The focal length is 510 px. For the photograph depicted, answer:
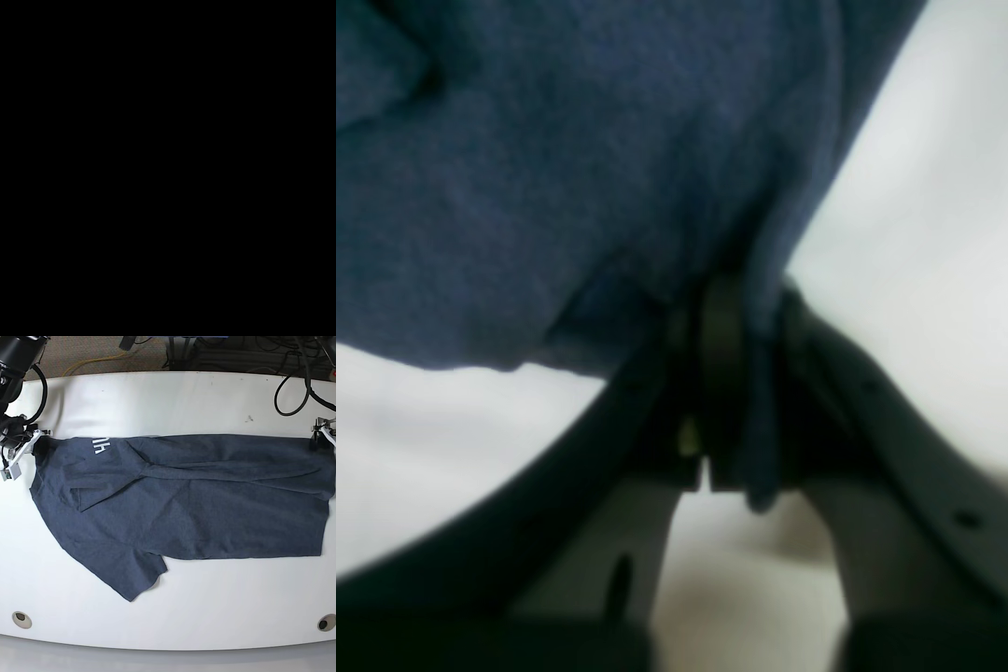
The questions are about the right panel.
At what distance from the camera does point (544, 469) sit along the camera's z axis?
0.07 metres

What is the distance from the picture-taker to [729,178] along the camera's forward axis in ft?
0.35

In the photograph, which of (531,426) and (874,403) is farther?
(531,426)

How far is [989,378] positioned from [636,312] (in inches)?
3.28

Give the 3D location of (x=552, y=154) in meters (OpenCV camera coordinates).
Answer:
(-0.026, -0.041, 0.120)

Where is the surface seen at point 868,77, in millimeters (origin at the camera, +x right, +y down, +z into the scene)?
(40, -52, 98)

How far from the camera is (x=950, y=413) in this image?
11.1 cm

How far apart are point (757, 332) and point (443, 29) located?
4.31 inches

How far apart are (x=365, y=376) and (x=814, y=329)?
15.7 cm

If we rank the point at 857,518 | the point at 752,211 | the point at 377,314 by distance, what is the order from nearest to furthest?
1. the point at 857,518
2. the point at 752,211
3. the point at 377,314

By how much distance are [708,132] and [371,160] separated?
8.8 cm

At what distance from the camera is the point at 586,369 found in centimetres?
13.6

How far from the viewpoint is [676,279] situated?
11.7 centimetres

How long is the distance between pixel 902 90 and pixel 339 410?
0.20m

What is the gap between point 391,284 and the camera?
0.494 ft

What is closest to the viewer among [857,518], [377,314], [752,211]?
[857,518]

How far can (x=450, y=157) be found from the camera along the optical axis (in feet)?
0.42

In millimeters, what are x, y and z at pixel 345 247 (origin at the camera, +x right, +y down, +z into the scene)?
(-87, -24, 154)

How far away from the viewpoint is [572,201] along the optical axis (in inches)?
4.74

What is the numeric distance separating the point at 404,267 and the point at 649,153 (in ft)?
0.25

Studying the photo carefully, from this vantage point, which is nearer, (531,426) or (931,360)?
(931,360)

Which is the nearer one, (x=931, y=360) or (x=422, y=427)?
(x=931, y=360)

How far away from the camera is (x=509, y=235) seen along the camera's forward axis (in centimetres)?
12.8
